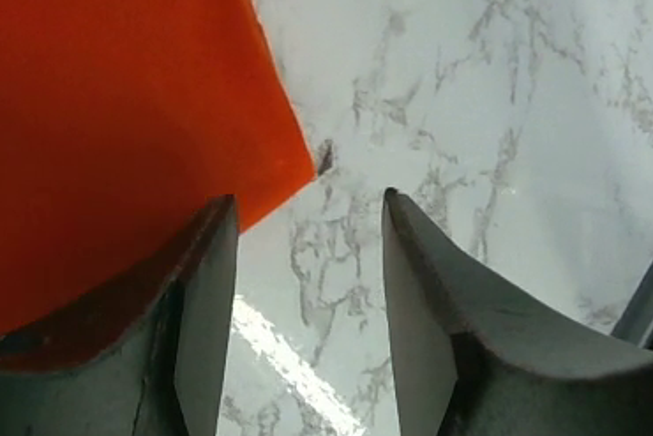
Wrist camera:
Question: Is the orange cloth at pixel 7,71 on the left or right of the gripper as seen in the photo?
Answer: left

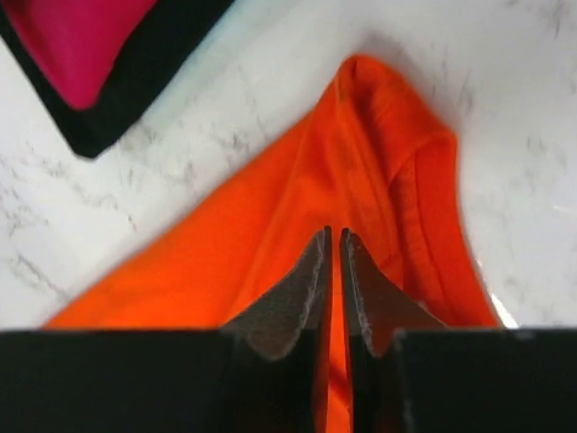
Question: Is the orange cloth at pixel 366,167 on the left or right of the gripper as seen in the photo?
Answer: right

